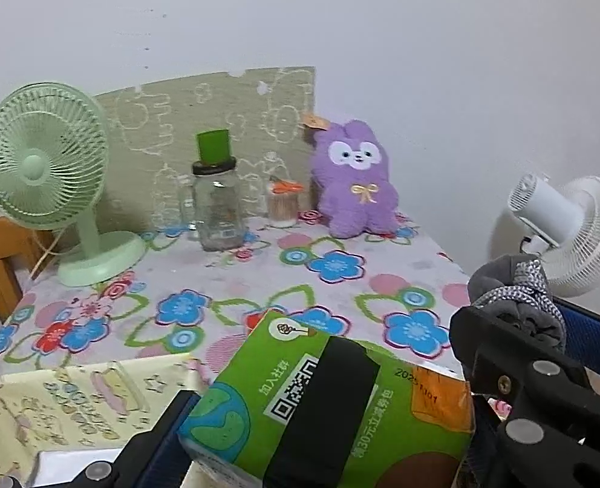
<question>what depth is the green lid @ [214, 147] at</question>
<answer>546 mm</answer>
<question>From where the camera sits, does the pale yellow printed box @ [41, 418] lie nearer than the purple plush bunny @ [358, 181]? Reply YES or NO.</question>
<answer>YES</answer>
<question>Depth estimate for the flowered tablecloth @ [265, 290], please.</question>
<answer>484 mm</answer>
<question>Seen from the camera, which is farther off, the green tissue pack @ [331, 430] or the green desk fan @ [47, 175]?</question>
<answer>the green desk fan</answer>
